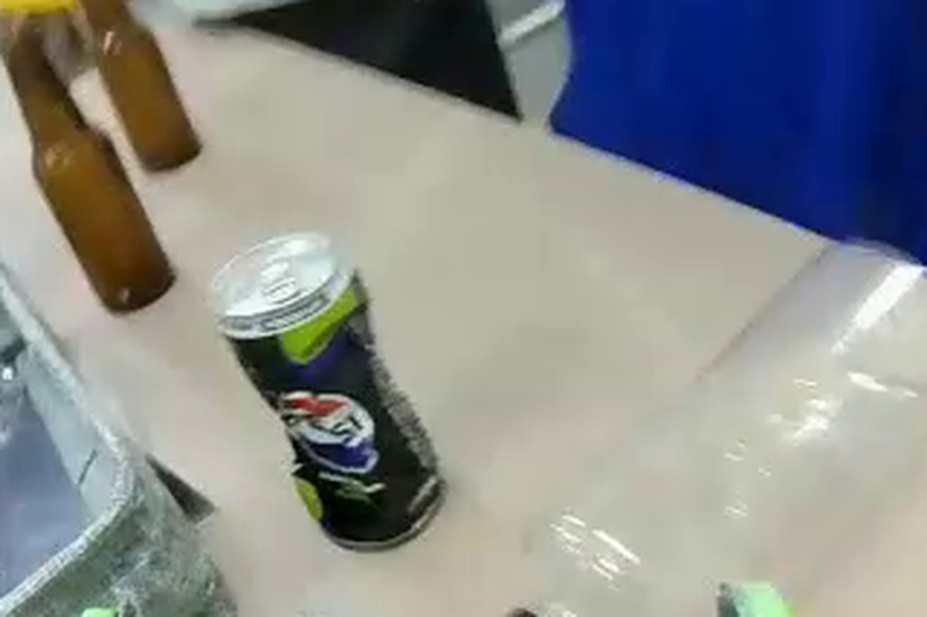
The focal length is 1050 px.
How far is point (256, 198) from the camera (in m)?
0.73
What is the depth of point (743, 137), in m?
0.62
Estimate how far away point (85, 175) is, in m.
0.60
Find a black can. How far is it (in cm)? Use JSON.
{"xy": [328, 389], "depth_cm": 40.5}
